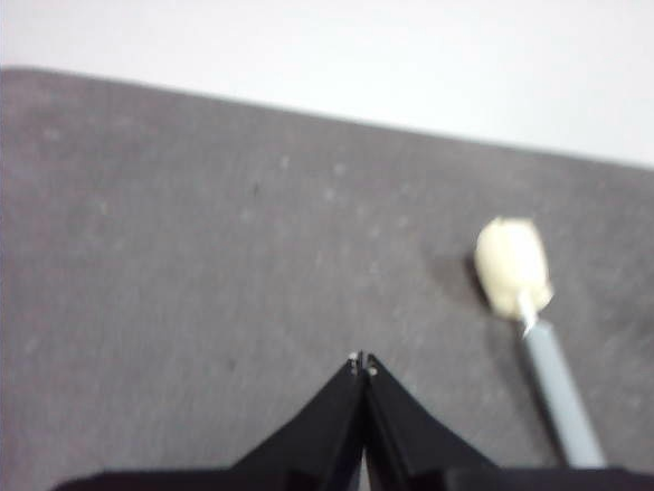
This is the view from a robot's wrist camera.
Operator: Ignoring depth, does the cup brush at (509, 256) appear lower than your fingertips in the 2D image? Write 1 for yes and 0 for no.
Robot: 0
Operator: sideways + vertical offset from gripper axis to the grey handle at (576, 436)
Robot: Right by 5.0 in, then down by 5.1 in
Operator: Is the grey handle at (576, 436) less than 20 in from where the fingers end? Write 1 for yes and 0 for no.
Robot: 1
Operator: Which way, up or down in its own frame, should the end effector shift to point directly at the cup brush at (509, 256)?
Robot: Down
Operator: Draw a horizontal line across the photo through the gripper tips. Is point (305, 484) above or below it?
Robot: Below
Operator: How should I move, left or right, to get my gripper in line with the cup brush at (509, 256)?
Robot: Right
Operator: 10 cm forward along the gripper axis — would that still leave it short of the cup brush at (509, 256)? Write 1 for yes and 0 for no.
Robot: 1
